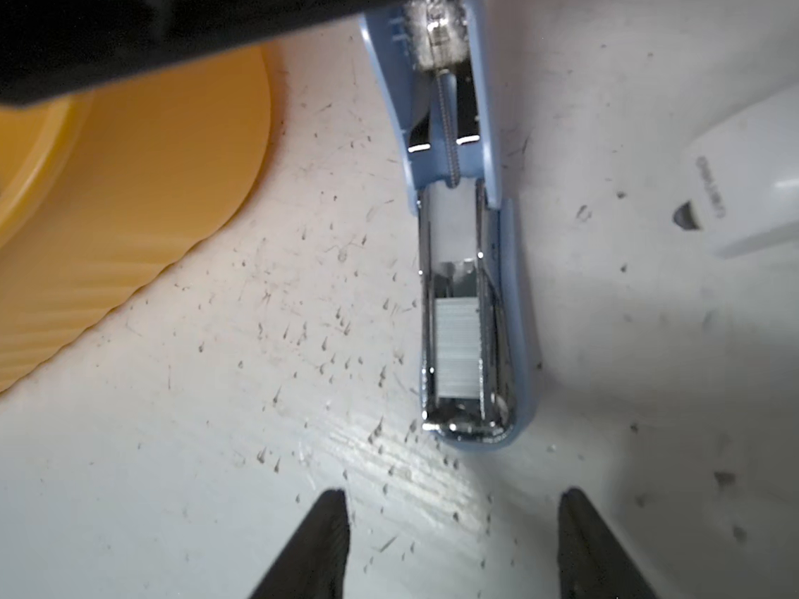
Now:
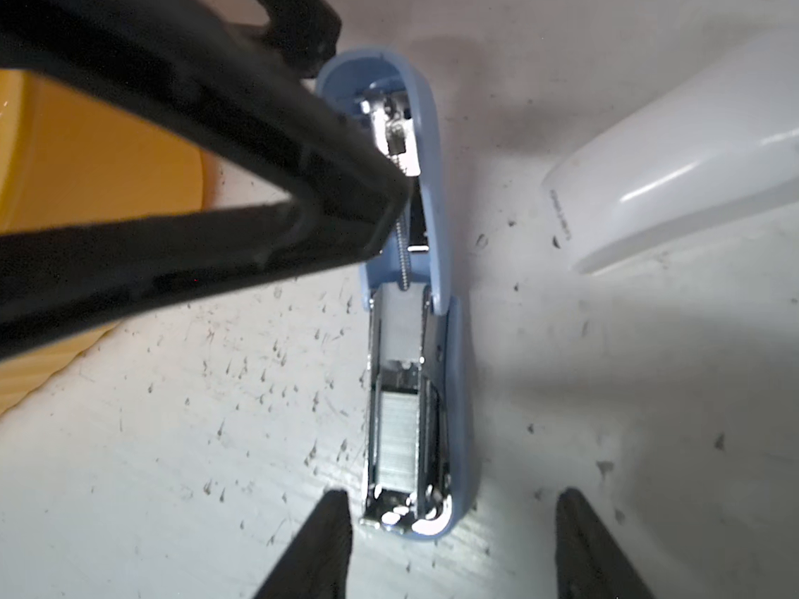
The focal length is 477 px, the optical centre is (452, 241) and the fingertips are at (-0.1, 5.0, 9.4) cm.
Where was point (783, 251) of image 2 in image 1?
out of view
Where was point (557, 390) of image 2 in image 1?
[669, 387]
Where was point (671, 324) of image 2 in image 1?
out of view
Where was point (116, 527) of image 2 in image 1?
[163, 486]
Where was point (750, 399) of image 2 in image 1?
out of view
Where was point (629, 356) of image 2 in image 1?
[760, 356]
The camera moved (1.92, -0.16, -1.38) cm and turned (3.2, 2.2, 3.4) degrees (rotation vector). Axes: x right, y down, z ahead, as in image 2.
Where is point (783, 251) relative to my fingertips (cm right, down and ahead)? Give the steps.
Match in image 1: out of view, so can't triangulate
Depth by eye ≈ 10.4 cm
Right of the camera = (x - centre x) · depth / focal length = (783 - 452) · 10.4 / 477 = 7.2 cm
Down from the camera = (y - centre y) · depth / focal length = (251 - 241) · 10.4 / 477 = 0.2 cm
From the fingertips = (right, down, depth) - fingertips = (7.2, 0.2, 10.4) - (-0.1, 5.0, 9.4) = (7.3, -4.8, 1.0) cm
Between the fingers? no
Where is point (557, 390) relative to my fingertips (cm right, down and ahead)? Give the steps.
Match in image 1: (669, 387)
Lens distortion: small
Without the rotation = (669, 387) rotated by (-3.2, -2.2, -3.4) degrees = (660, 401)
Disparity in x = 660 - 557 = 103 px
Pixels from centre = 660 - 452 = 208 px
Depth = (focal length · move right - pixels from centre · move ahead) / disparity = (477 · 1.92 - 208 · (-1.38)) / 103 = (915.84 - (-287.04)) / 103 = 1202.88 / 103 = 11.7 cm
Right of the camera ≈ 2.6 cm
Down from the camera ≈ 3.4 cm
From the fingertips = (right, down, depth) - fingertips = (2.6, 3.4, 11.7) - (-0.1, 5.0, 9.4) = (2.7, -1.6, 2.3) cm
Between the fingers? no
